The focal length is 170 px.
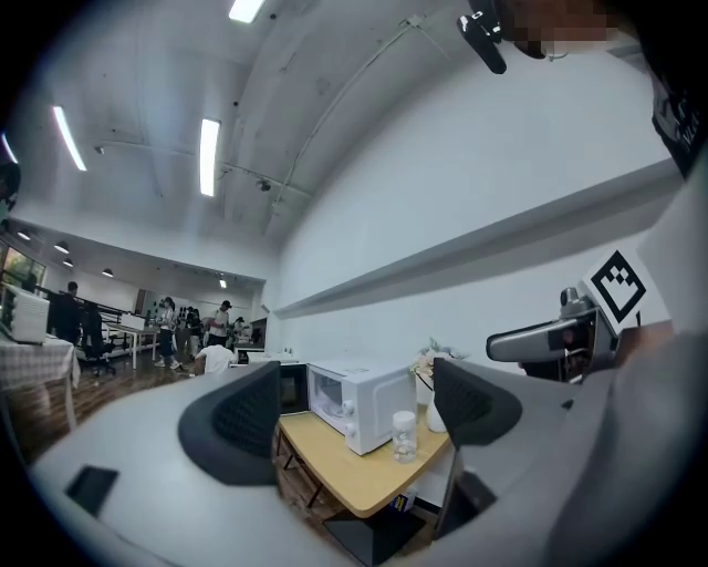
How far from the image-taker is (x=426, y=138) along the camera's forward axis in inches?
31.27

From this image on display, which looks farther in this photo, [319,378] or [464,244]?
[319,378]

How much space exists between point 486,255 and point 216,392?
2.839ft

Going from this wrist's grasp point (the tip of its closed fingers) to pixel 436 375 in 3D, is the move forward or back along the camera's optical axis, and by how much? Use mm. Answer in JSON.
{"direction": "back", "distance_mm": 28}

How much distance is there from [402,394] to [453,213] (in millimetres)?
741

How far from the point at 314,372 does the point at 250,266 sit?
301.5 cm

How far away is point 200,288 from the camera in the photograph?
12.851 ft

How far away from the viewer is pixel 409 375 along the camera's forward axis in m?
0.552

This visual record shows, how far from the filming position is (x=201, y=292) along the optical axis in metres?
3.920

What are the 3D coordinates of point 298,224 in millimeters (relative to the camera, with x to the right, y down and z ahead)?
(-978, -946, 2617)

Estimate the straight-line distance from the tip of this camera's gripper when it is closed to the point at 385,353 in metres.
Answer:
0.958

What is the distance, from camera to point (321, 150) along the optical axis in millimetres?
1658

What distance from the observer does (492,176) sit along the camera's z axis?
49.5 centimetres

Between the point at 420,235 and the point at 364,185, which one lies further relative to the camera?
the point at 364,185

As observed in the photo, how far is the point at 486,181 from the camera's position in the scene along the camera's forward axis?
518mm

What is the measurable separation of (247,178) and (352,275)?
7.656ft

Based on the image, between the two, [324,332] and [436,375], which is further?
[324,332]

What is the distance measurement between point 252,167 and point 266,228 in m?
1.382

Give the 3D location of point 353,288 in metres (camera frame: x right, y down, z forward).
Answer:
(-0.028, 0.060, 1.330)

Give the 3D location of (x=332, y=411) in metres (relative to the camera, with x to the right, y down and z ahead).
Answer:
(-0.105, 0.561, 0.608)

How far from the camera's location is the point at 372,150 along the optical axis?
4.133ft

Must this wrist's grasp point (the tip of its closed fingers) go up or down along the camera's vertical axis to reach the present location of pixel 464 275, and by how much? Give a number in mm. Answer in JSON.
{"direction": "up", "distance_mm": 80}

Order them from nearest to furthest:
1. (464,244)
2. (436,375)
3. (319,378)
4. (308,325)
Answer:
(436,375) → (464,244) → (319,378) → (308,325)

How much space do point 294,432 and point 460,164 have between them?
1349mm

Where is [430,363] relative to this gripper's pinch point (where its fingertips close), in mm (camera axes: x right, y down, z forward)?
(238, 223, 387)

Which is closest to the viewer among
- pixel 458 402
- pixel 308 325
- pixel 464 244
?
pixel 458 402

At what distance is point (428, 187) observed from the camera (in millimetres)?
749
